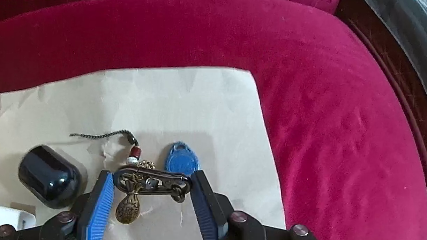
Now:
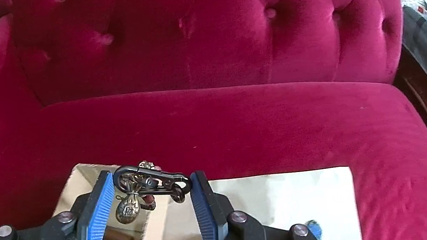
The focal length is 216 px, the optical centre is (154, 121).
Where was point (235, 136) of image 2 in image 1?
[88, 38]
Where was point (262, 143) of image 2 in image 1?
[119, 42]
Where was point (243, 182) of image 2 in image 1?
[73, 84]
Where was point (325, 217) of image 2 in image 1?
[205, 140]
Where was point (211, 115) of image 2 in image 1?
[71, 21]
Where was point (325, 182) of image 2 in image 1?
[205, 87]
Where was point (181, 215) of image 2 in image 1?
[4, 131]
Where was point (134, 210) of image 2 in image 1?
moved
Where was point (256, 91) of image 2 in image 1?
out of view
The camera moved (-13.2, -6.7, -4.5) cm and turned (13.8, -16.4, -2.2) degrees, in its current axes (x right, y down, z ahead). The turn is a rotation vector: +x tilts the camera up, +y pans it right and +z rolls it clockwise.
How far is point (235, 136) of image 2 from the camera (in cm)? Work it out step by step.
In image 1: (88, 38)
Lens distortion: too large to triangulate
Estimated depth ≈ 32.3 cm
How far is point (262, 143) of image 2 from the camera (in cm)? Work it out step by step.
In image 1: (119, 42)
Lens distortion: too large to triangulate
Estimated depth ≈ 29.8 cm
